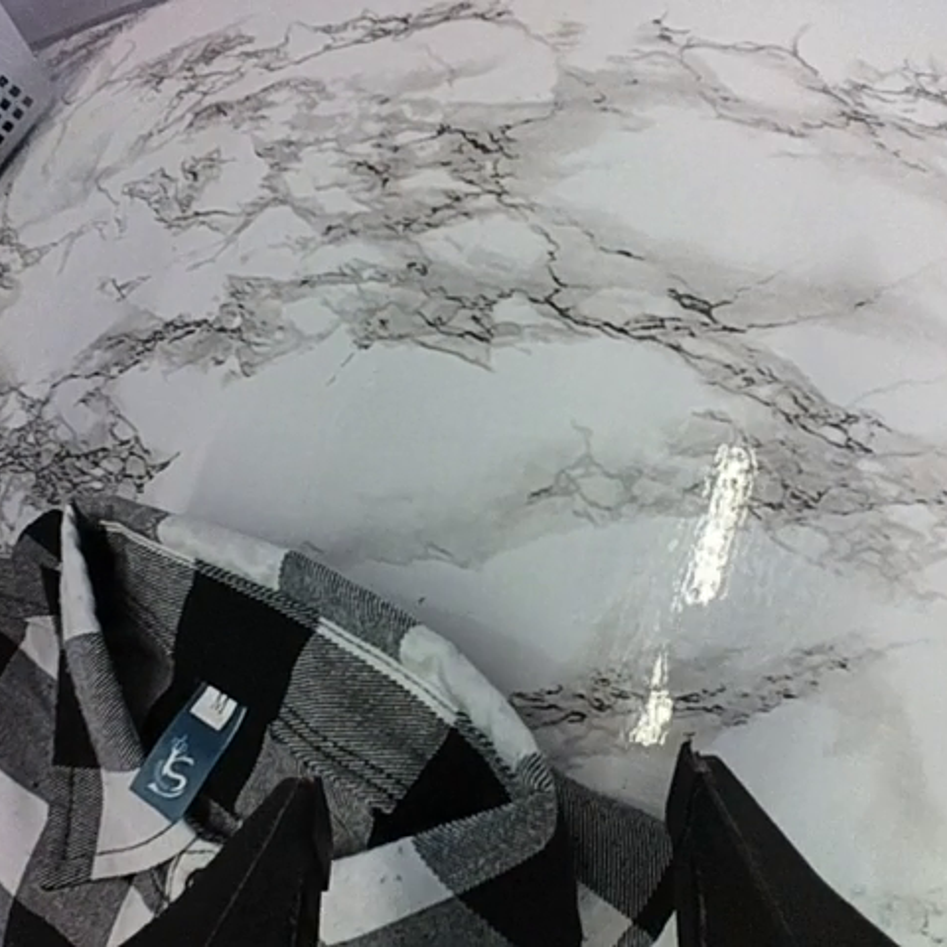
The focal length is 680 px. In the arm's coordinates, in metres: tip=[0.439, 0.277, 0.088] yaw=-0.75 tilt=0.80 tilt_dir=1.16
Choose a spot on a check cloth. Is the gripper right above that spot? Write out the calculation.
Check cloth: at (50, 659)
Going straight down, the gripper lands at: (527, 785)
Gap right in the picture ≈ -0.158 m
Gap up in the picture ≈ 0.018 m
Picture right, in the arm's axes = (cos(yaw), sin(yaw)) = (cos(-0.75), sin(-0.75)) = (0.732, -0.682)
Picture up, in the arm's axes = (-sin(yaw), cos(yaw)) = (0.682, 0.732)
Move = gap right * picture right + gap up * picture up = -0.158 * (0.732, -0.682) + 0.018 * (0.682, 0.732) = (-0.103, 0.121) m
Goal = tip + move = (0.439, 0.277) + (-0.103, 0.121) = (0.336, 0.398) m
Length of the move = sqrt((-0.103)^2 + 0.121^2) = 0.159 m
Lined up (within 0.02 m)? 0.159 >= 0.02, so no
